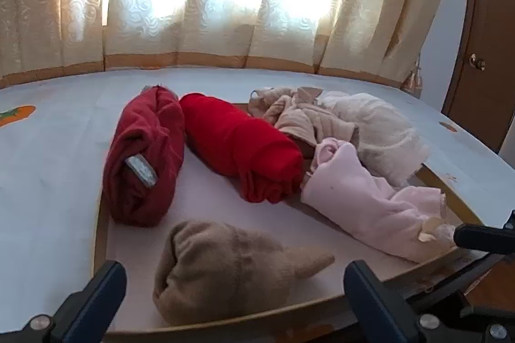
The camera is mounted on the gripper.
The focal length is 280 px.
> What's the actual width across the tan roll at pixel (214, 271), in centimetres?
About 4.1 cm
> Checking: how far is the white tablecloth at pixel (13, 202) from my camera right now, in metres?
About 0.186 m
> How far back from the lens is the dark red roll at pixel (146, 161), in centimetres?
About 16.3 cm
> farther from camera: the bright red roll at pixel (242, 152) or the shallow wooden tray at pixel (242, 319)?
The bright red roll
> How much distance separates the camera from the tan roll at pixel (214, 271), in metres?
About 0.113 m
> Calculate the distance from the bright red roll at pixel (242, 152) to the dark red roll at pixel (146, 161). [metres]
About 0.068 m
